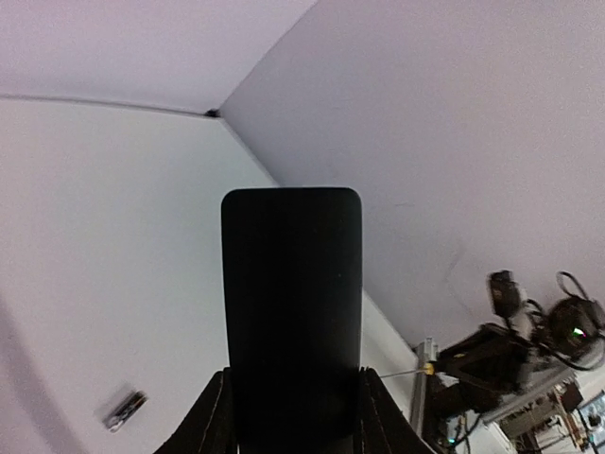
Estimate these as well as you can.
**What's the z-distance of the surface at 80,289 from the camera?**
Around 23.6 centimeters.

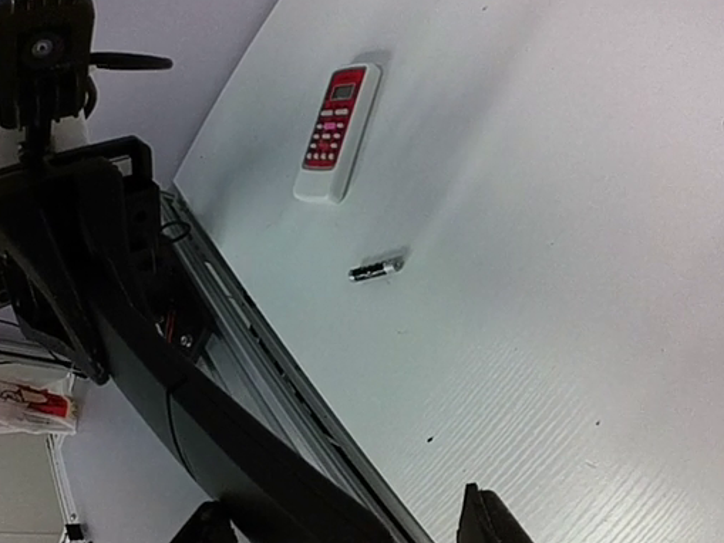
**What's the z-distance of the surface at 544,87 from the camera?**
Around 30.6 centimeters.

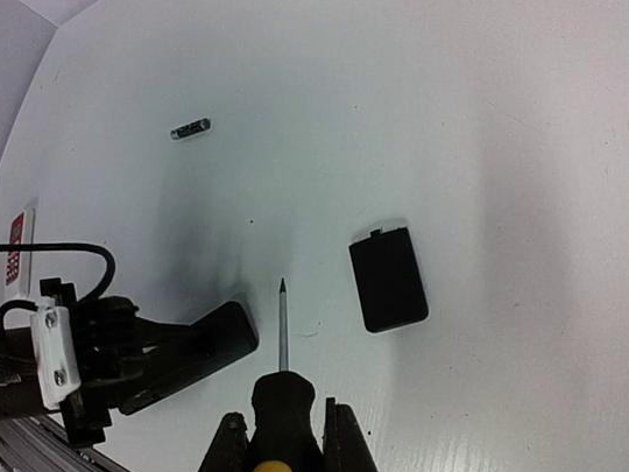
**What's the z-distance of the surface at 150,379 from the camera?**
Around 21.9 centimeters.

